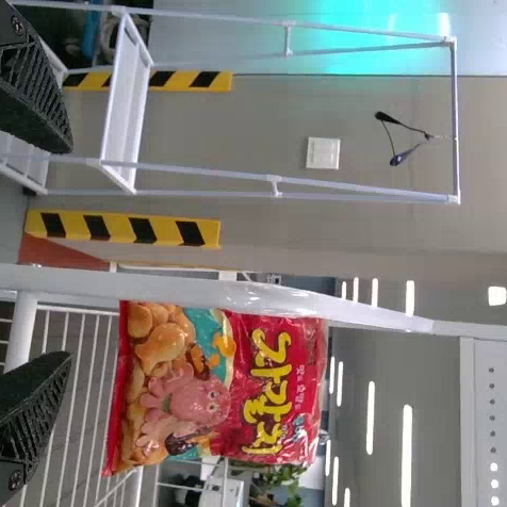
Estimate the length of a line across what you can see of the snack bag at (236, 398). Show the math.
Physical size ~ 20.9 cm
Endpoints: (114, 387), (319, 406)
Apparent size = sqrt((319 - 114)**2 + (406 - 387)**2) = 206 px
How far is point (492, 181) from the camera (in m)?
1.46
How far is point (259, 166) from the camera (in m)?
1.59
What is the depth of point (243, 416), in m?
0.39
